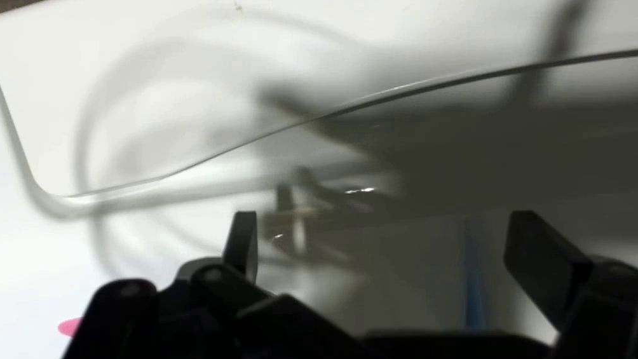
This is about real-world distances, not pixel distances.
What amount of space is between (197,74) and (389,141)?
12.2 centimetres

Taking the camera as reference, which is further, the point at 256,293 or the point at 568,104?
the point at 568,104

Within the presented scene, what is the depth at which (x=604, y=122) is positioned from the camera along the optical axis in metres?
0.26

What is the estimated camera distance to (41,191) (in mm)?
294

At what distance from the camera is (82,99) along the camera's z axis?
11.40 inches

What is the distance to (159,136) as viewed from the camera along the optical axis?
28.1cm

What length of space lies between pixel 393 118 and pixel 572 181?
0.10 meters

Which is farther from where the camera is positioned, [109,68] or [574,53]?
[109,68]

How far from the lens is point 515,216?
15.9cm

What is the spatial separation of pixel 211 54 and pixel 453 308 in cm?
21.0

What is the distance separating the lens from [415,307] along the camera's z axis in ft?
0.94

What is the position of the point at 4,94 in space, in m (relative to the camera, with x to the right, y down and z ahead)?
(-0.208, -0.056, 0.298)

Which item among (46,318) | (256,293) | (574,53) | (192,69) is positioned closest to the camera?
(256,293)

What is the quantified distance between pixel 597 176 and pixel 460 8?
0.384ft

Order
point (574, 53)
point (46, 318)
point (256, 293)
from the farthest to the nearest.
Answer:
point (46, 318)
point (574, 53)
point (256, 293)

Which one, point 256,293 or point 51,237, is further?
point 51,237

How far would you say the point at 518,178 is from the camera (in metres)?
0.26

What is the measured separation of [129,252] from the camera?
292 millimetres

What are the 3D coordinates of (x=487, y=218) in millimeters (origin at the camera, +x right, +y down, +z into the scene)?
(95, 22, 269)

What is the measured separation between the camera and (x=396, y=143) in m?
0.27

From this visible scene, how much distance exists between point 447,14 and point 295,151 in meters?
0.11

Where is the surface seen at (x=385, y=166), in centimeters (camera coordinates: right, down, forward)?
(3.8, -0.7, 27.0)

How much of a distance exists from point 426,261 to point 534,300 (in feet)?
0.43
